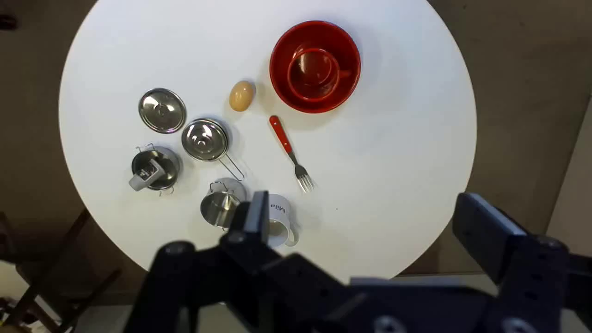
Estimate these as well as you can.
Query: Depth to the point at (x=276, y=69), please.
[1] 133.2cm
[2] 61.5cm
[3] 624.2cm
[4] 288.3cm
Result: [2]
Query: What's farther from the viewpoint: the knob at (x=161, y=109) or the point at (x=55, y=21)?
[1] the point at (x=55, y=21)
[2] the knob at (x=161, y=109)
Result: [1]
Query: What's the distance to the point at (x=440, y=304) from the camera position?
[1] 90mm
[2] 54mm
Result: [1]
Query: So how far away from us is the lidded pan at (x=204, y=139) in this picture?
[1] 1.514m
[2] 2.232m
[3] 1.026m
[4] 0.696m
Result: [4]
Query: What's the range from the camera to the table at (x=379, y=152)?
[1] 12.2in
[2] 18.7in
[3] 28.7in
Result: [3]
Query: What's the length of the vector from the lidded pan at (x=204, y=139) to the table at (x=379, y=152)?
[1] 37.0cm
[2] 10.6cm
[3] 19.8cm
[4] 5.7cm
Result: [1]
